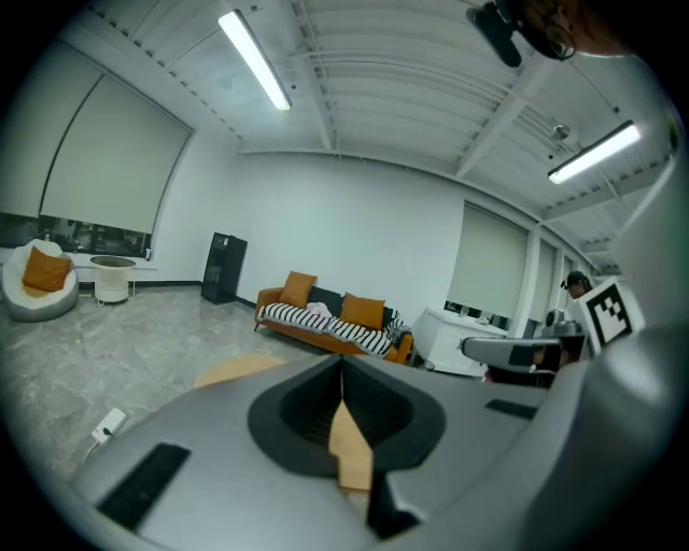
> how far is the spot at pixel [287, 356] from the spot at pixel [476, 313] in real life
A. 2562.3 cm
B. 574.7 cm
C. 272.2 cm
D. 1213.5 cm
C.
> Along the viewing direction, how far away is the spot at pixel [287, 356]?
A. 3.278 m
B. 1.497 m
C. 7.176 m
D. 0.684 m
B.
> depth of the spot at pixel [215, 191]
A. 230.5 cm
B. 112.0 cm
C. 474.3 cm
A.
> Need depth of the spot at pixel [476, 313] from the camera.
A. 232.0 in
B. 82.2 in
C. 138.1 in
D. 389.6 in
B.
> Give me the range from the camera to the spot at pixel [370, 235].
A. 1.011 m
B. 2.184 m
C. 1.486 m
B.
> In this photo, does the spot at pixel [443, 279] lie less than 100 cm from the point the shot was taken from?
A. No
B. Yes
A.
